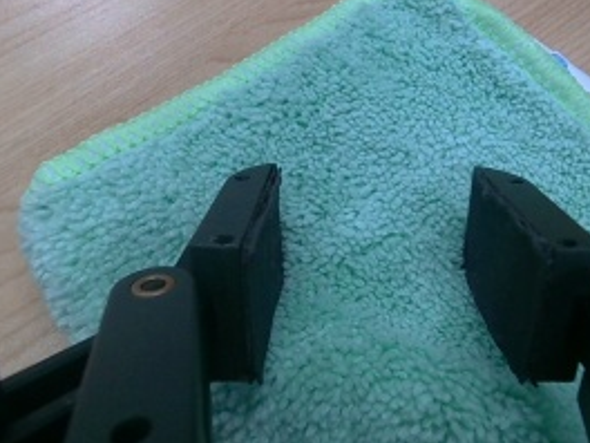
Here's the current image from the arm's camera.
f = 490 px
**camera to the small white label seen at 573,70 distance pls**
12.9 centimetres

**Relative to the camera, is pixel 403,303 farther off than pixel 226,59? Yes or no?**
no

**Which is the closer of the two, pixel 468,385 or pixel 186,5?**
pixel 468,385

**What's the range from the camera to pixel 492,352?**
9.0 centimetres

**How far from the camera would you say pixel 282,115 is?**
11.4 centimetres

